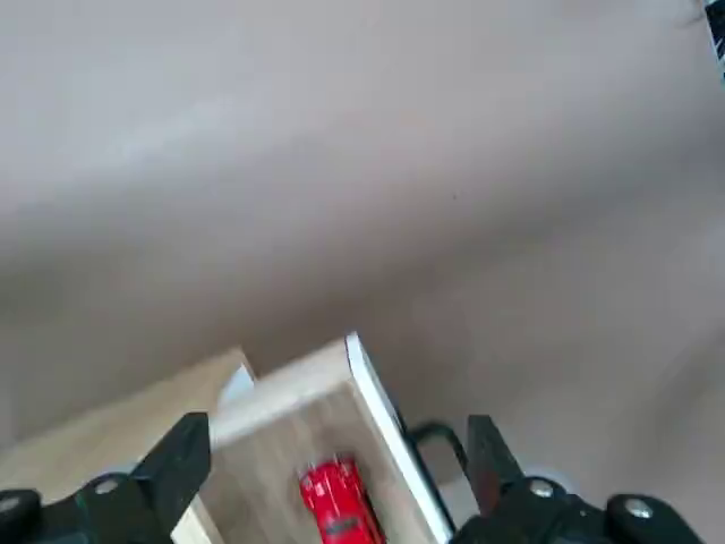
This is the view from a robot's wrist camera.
How far is the car at column 337, row 511 away from the surface at column 315, row 28?
16.5 inches

Give me the depth of the car at column 337, row 511.
12.4 inches

Report the depth value at the surface at column 313, row 56.
16.4 inches

Hey, which is nearer the camera, the surface at column 315, row 28 or the surface at column 329, row 390?
the surface at column 329, row 390

Which of the surface at column 131, row 22 or the surface at column 562, row 424 is the shorter distance from the camera?
the surface at column 131, row 22

What's the spatial distance between the surface at column 18, row 43 and the surface at column 562, row 424?
26.0 inches

Not the pixel distance, the real one: how far is the surface at column 35, row 462 from the surface at column 313, row 56?
17.3 inches

